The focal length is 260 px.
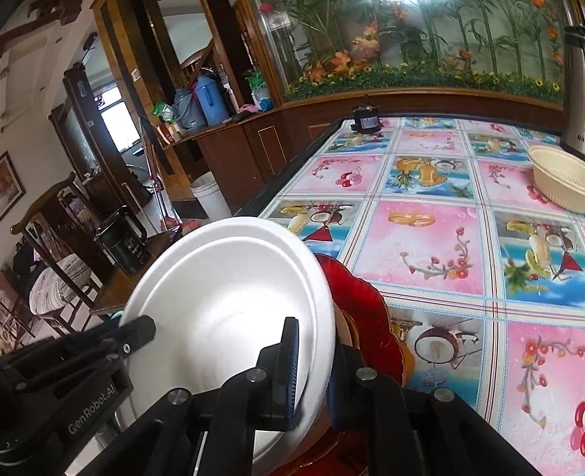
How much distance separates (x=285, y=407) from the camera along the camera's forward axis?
63 mm

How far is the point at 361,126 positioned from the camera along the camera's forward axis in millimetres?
525

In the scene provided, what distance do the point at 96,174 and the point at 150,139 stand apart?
6.876 ft

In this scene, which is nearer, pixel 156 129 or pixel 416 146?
pixel 416 146

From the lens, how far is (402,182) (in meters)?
0.33

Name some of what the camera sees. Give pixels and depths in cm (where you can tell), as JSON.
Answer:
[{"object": "shallow white foam bowl", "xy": [225, 289], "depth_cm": 17.2}, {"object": "steel thermos", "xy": [583, 97]}, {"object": "patterned tablecloth", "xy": [425, 239], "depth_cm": 23.7}, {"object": "red glass plate", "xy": [363, 306]}, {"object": "cream plastic bowl", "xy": [567, 180]}]

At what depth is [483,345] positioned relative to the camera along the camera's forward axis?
13.6 centimetres

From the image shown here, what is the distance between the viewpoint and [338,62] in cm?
109.4

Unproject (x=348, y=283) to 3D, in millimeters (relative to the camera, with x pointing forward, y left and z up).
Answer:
(169, -38, -30)

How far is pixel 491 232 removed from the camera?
0.698ft

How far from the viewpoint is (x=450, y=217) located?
0.25 meters

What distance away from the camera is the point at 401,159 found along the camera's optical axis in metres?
0.38

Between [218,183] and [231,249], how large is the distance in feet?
5.77

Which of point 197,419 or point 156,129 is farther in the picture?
point 156,129

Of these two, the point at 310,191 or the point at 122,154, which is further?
the point at 122,154

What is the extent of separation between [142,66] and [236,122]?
110.5cm

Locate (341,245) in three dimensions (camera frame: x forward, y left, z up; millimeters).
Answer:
(268, -52, -8)

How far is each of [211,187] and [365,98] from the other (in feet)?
4.13
